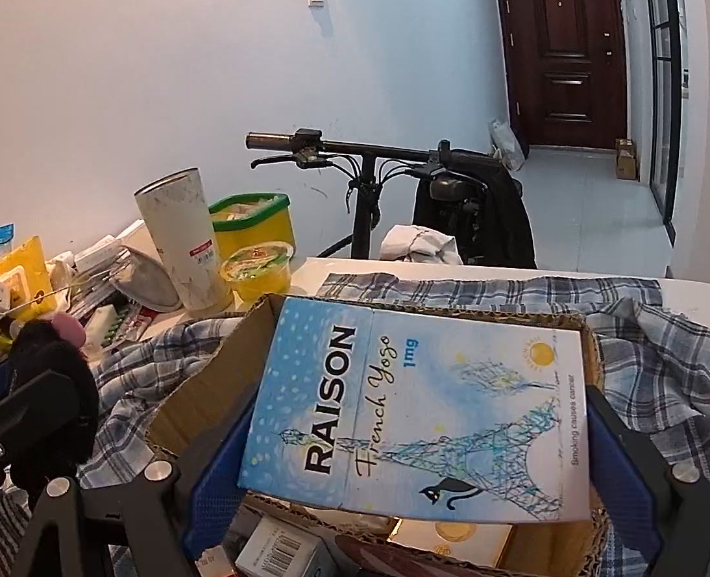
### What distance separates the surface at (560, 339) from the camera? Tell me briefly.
Roughly 0.10 m.

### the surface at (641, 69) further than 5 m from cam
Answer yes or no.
no

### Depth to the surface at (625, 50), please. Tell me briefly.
Maybe 2.48 m.

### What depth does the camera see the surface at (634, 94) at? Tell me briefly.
About 2.48 m from the camera.

